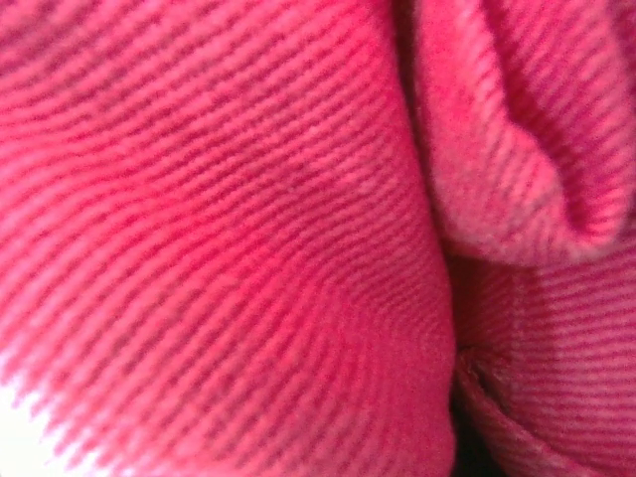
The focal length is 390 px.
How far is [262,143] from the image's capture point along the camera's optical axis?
0.06 metres

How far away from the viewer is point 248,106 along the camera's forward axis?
0.06 m

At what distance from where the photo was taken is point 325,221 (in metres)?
0.07

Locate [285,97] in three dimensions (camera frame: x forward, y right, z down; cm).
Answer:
(6.2, -0.6, -2.3)

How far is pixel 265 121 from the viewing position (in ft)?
0.21

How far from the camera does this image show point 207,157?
0.06m

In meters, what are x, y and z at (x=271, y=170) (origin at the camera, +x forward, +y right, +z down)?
(0.064, -0.008, -0.011)

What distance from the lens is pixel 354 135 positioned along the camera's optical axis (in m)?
0.07

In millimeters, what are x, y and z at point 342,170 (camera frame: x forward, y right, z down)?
(66, 3, -12)

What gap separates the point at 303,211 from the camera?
0.218 ft

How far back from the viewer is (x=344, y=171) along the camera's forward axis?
0.216 feet

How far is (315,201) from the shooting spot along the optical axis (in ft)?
0.22
